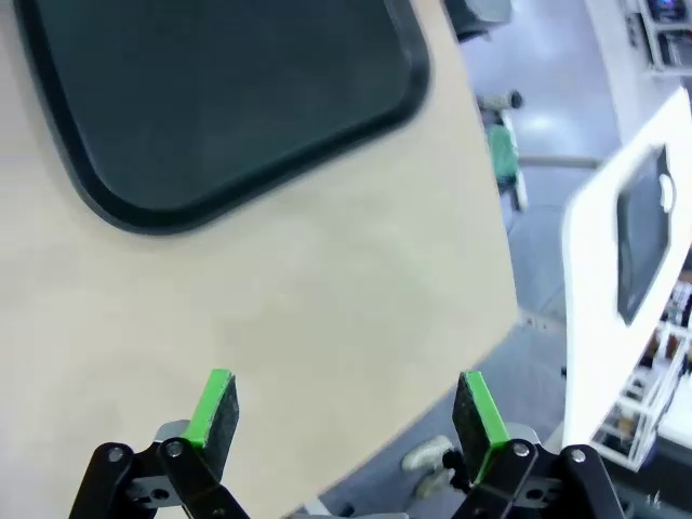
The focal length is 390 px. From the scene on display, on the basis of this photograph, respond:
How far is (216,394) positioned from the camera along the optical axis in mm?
115

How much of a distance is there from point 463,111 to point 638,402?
3.225 meters

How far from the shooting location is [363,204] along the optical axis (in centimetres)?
28.3

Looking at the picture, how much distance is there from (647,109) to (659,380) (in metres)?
2.393

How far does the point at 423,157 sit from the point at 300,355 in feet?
0.597

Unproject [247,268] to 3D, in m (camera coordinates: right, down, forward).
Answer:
(-0.064, 0.000, 0.245)

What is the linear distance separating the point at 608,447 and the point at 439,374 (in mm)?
3781

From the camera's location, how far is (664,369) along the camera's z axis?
96.28 inches

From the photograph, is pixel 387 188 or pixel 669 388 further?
pixel 669 388

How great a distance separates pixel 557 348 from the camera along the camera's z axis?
7.501ft

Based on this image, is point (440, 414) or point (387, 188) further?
point (440, 414)

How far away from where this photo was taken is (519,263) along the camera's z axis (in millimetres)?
1826

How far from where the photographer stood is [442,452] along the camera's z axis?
174.9 centimetres

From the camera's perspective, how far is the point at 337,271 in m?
0.282

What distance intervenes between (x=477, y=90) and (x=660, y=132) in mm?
947

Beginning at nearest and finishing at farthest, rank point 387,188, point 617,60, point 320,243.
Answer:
1. point 320,243
2. point 387,188
3. point 617,60

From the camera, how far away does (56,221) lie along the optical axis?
177mm

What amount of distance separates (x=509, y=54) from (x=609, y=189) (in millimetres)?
1422

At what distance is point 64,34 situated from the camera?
150 mm

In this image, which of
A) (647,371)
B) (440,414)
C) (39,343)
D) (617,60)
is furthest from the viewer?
(647,371)

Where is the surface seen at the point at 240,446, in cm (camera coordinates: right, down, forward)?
(-8.0, 13.2, 26.6)

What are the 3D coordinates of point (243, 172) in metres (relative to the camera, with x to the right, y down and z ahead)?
(-0.063, -0.059, 0.228)

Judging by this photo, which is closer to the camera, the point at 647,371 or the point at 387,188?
the point at 387,188
